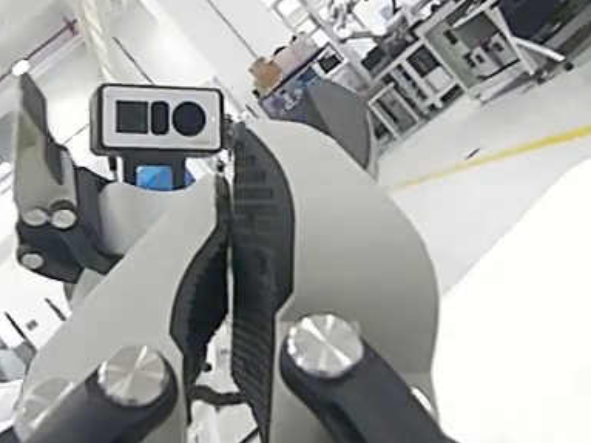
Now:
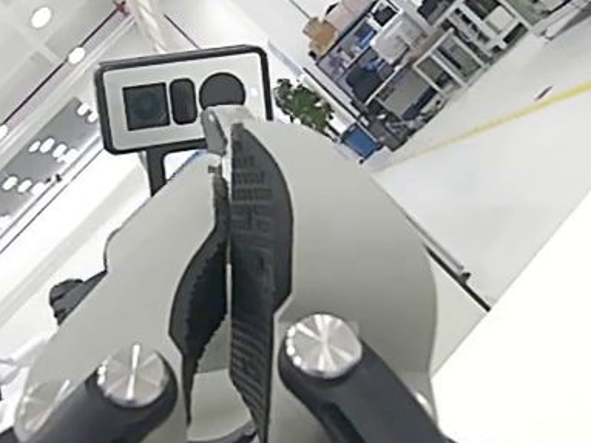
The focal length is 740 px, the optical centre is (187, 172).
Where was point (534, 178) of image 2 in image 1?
[454, 235]
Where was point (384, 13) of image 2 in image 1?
[330, 61]
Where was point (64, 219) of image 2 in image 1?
out of view
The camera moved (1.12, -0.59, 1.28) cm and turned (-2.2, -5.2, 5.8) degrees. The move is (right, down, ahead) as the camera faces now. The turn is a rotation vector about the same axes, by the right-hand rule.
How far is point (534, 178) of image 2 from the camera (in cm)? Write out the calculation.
Match in image 1: (454, 235)
Lens distortion: small
With the camera's turn undone = (454, 235) rotated by (2.2, 5.2, -5.8) degrees = (536, 177)
Disparity in x = 536 - 534 = 2 px, too small to triangulate
Depth ≈ 342.1 cm
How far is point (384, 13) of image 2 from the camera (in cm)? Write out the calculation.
Match in image 1: (330, 61)
Lens distortion: small
With the camera's turn undone = (330, 61) rotated by (2.2, 5.2, -5.8) degrees = (388, 11)
Disparity in x = 388 - 384 = 4 px, too small to triangulate
Depth ≈ 632.4 cm
